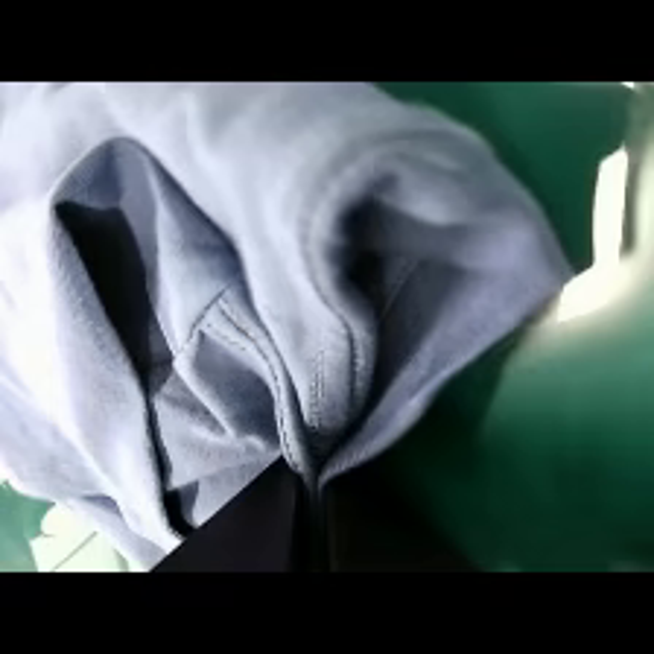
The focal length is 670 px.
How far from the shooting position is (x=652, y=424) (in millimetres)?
91

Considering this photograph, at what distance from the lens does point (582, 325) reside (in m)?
0.092

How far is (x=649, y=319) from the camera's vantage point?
8.6 centimetres

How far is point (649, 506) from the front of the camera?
96mm

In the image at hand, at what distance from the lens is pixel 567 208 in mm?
87

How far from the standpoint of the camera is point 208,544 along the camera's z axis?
0.327 feet

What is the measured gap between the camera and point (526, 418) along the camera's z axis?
0.104 meters
